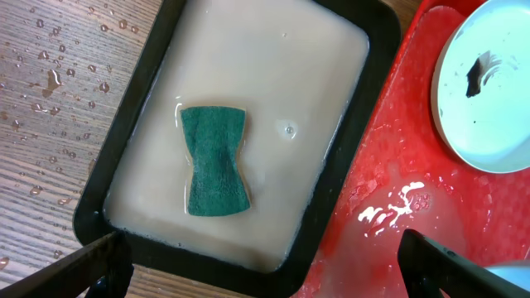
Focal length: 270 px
fingertips to the green sponge at pixel (212, 123) under 0.26 m? yes
How far does the red tray at pixel (412, 189) sit to either side of the jaws? Report lengths in metres. Number only. Positive means right. 0.159
How far ahead of the fingertips, along the gripper's axis, is the red tray at pixel (412, 189)? Report lengths in metres. Number only. 0.170
